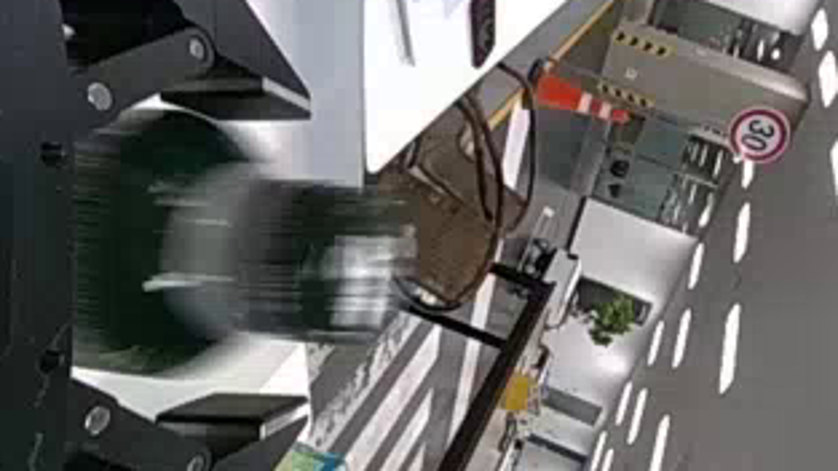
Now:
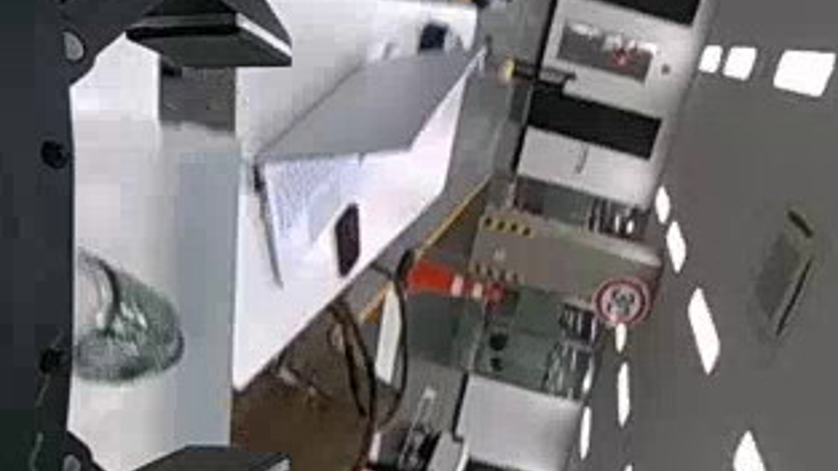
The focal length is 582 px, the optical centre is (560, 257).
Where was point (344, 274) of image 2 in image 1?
[477, 64]
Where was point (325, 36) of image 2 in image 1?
out of view
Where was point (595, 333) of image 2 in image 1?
[720, 168]
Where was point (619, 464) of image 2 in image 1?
[728, 301]
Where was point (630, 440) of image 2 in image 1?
[742, 280]
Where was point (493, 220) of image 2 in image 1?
[627, 36]
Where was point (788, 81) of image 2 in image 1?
out of view
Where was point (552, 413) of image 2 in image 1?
[665, 244]
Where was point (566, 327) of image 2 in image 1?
[688, 160]
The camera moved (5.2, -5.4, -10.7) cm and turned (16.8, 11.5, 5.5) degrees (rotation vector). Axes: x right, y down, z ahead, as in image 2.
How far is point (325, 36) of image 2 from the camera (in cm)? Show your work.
Same point in image 1: out of view, so can't triangulate
Depth ≈ 91.6 cm
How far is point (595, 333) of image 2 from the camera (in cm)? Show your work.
Same point in image 1: (720, 168)
Lens distortion: small
Without the rotation = (720, 168) rotated by (-16.8, -11.5, -5.5) degrees = (598, 331)
Shift in x = 598 - 595 = 3 px, too small to triangulate
Depth ≈ 1102.6 cm
